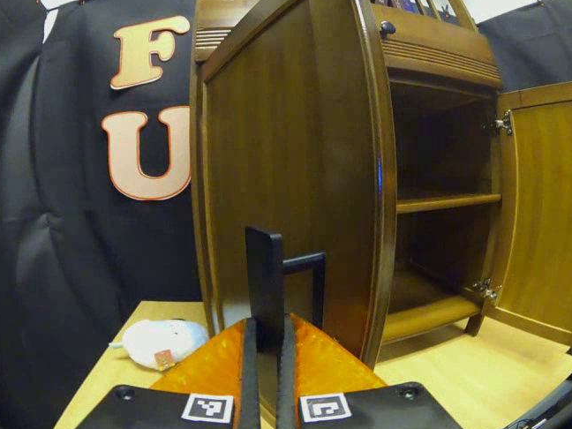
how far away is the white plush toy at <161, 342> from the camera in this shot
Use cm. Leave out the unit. 46.3
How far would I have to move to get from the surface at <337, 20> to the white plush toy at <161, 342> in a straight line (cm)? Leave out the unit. 59.9
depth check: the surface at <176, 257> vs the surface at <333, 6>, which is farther surface at <176, 257>
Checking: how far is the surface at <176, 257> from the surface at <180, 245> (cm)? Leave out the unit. 4.9
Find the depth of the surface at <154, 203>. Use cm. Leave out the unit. 77.5
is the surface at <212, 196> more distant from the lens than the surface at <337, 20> Yes
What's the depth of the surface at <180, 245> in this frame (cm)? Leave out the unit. 82.3
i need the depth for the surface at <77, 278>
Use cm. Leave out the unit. 71.2
